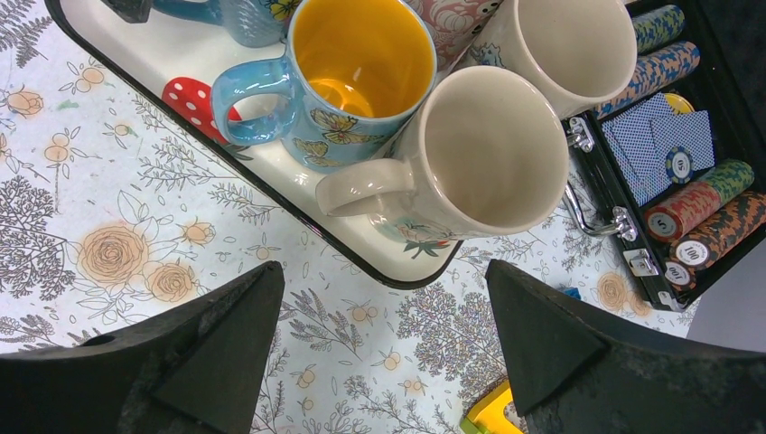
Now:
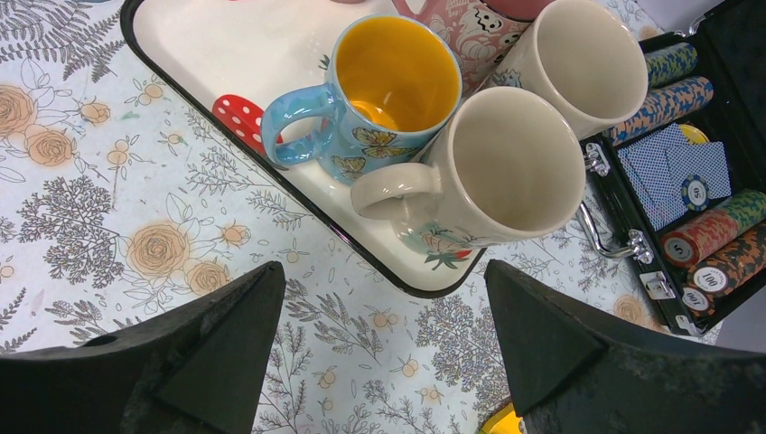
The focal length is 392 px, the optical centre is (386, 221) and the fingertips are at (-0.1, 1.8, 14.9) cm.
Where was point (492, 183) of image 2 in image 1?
[471, 172]
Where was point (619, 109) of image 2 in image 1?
[605, 86]
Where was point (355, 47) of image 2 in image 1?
[315, 18]
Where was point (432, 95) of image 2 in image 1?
[406, 70]
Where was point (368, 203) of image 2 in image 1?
[336, 206]
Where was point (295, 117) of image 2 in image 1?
[247, 93]
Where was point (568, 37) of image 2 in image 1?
[551, 4]
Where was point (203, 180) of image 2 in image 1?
[158, 175]
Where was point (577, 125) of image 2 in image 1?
[561, 104]
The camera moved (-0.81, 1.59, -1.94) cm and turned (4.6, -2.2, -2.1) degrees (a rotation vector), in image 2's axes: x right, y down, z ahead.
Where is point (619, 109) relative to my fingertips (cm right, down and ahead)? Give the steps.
In image 1: (605, 86)
Lens distortion: small
Without the rotation = (605, 86) rotated by (-4.6, 2.2, 2.1) degrees = (624, 126)
Disparity in y = 126 - 109 = 17 px
Pixels from centre = 126 - 221 = -95 px
Depth = (focal length × move down - pixels from centre × move ahead) / disparity = (392 × 1.59 - (-95) × (-1.94)) / 17 = (623.28 - 184.3) / 17 = 438.98 / 17 = 25.8 cm
Right of the camera ≈ 15.5 cm
Down from the camera ≈ -7.4 cm
Offset = (right, down, depth) - fingertips = (15.5, -7.4, 25.8) - (-0.1, 1.8, 14.9) = (15.6, -9.2, 10.9) cm
Between the fingers? no
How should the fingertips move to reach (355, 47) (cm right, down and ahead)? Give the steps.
In image 1: (315, 18)
Lens distortion: small
Without the rotation = (315, 18) rotated by (-4.6, 2.2, 2.1) degrees = (339, 55)
Disparity in x = 339 - 355 = -16 px
Pixels from centre = 339 - 386 = -47 px
Depth = (focal length × move right - pixels from centre × move ahead) / disparity = (392 × (-0.81) - (-47) × (-1.94)) / (-16) = (-317.52 - 91.18) / (-16) = -408.7 / (-16) = 25.5 cm
Right of the camera = (x - centre x) × depth / focal length = (355 - 386) × 25.5 / 392 = -2.0 cm
Down from the camera = (y - centre y) × depth / focal length = (47 - 221) × 25.5 / 392 = -11.3 cm
Offset = (right, down, depth) - fingertips = (-2.0, -11.3, 25.5) - (-0.1, 1.8, 14.9) = (-1.9, -13.1, 10.6) cm
Between the fingers? no
